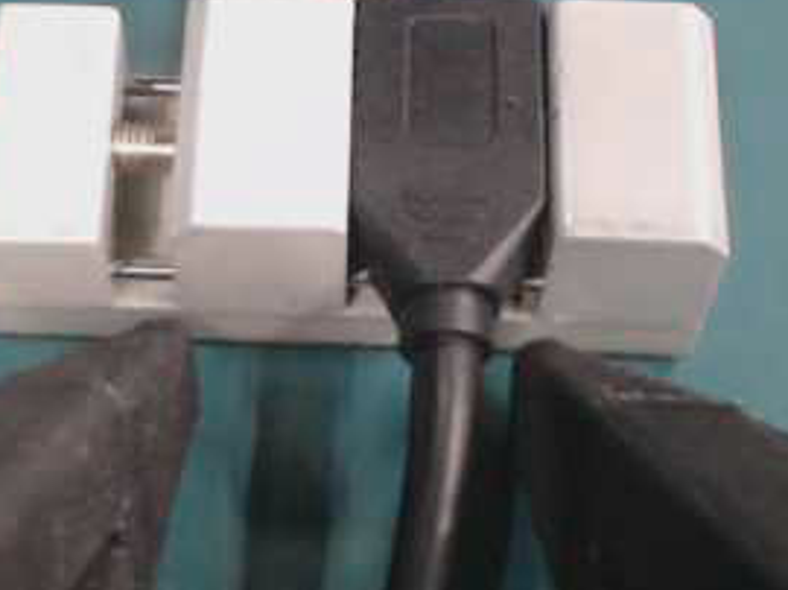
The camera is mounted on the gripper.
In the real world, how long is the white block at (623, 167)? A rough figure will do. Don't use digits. twenty-nine millimetres
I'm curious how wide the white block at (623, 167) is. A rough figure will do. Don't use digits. thirteen millimetres
